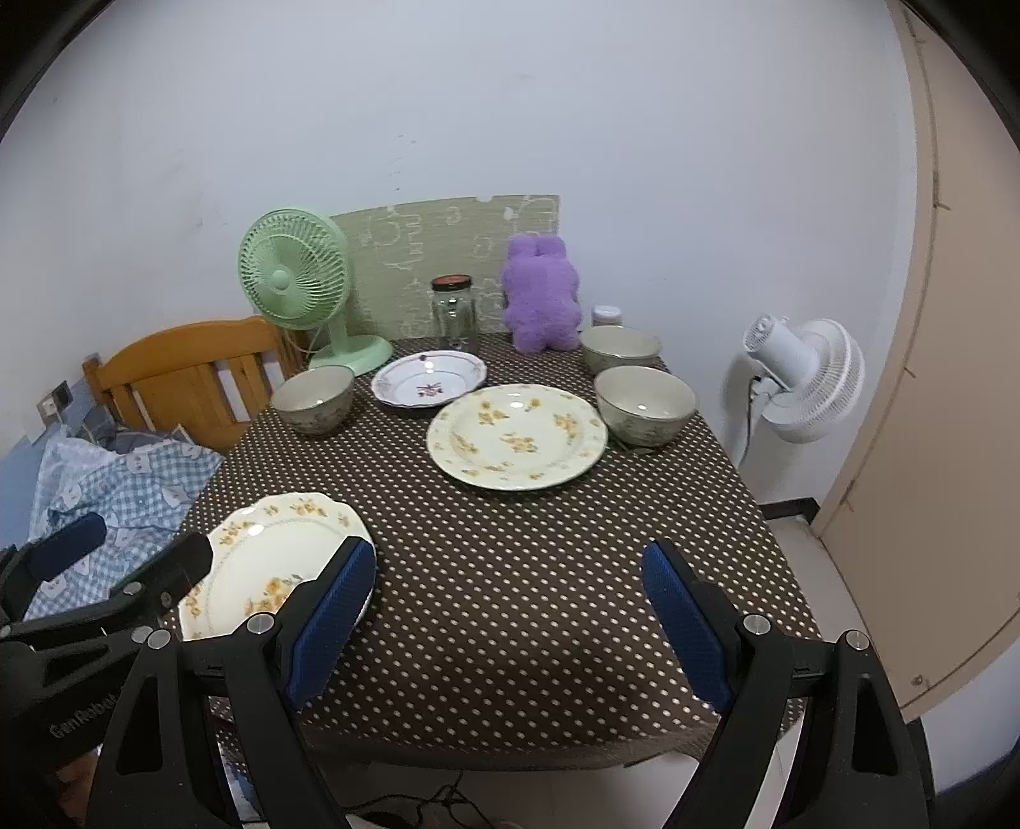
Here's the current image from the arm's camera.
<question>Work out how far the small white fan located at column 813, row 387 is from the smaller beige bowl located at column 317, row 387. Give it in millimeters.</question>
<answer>approximately 879mm</answer>
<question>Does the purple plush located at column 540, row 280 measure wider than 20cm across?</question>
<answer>no</answer>
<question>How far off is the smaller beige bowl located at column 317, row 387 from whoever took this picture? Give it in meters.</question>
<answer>approximately 0.531m</answer>
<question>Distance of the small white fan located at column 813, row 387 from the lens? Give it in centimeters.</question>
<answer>approximately 58.8cm</answer>
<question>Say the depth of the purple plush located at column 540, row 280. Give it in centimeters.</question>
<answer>approximately 63.6cm</answer>
